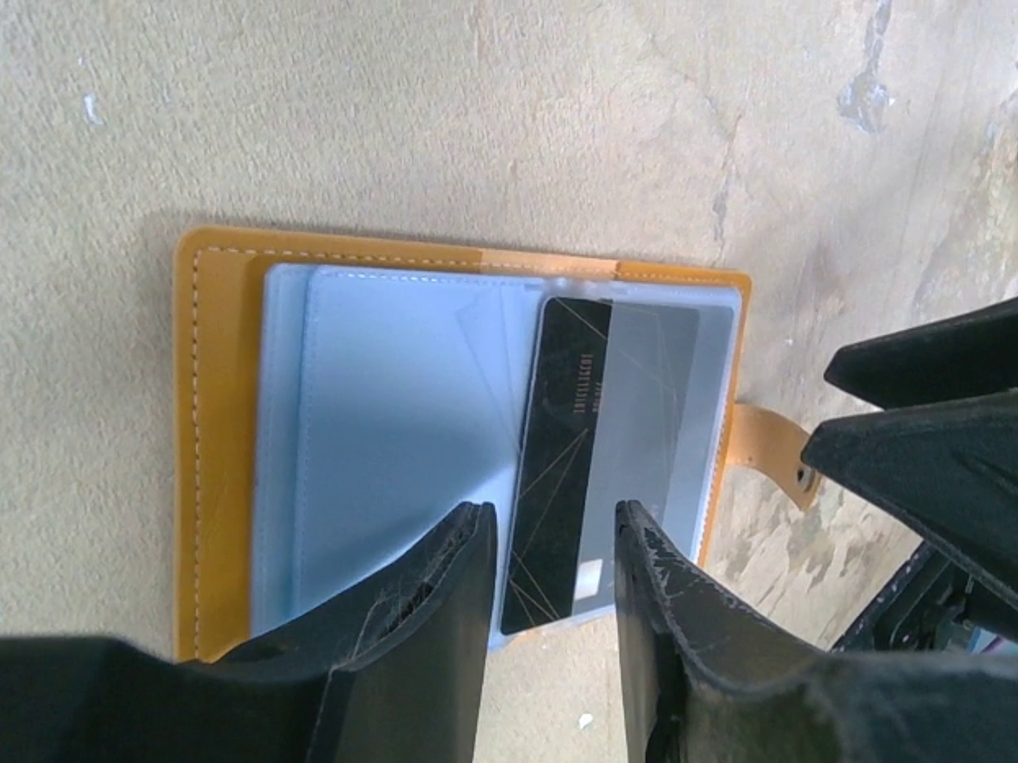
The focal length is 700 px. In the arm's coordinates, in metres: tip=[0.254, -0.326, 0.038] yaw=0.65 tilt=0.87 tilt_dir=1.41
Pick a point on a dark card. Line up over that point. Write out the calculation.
Dark card: at (572, 342)
Going straight down, the gripper lands at: (494, 485)
Offset right in the picture ≈ 0.023 m
Offset up in the picture ≈ 0.032 m
Picture right, in the arm's axes = (cos(yaw), sin(yaw)) = (cos(0.65), sin(0.65)) = (0.796, 0.605)
Picture up, in the arm's axes = (-sin(yaw), cos(yaw)) = (-0.605, 0.796)
Move = offset right × picture right + offset up × picture up = 0.023 × (0.796, 0.605) + 0.032 × (-0.605, 0.796) = (-0.001, 0.039) m
New position = tip + move = (0.254, -0.326) + (-0.001, 0.039) = (0.253, -0.287) m
Distance to move = √((-0.001)² + 0.039²) = 0.039 m
Lined up before the move (within 0.02 m)? 0.039 ≥ 0.02, so no
